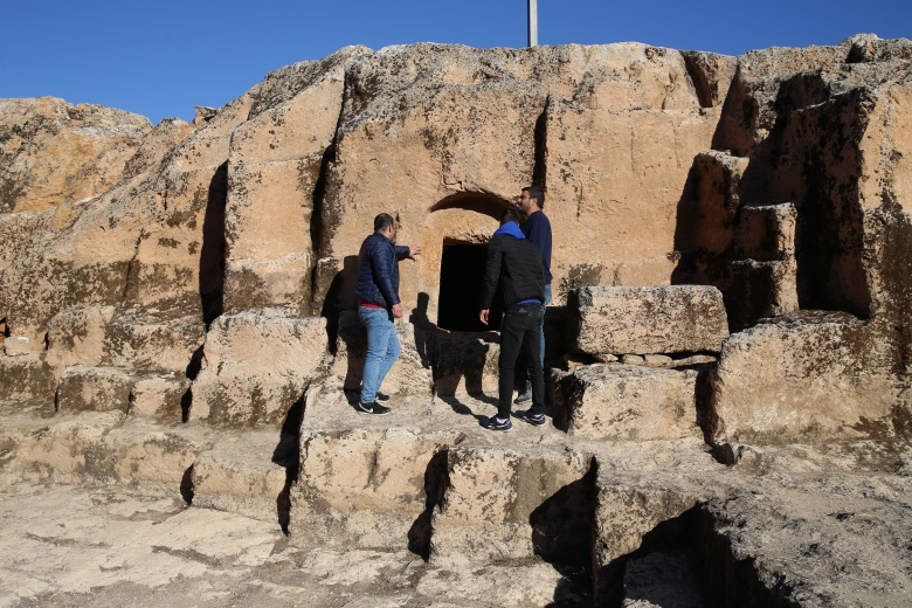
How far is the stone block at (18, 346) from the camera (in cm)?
698.4
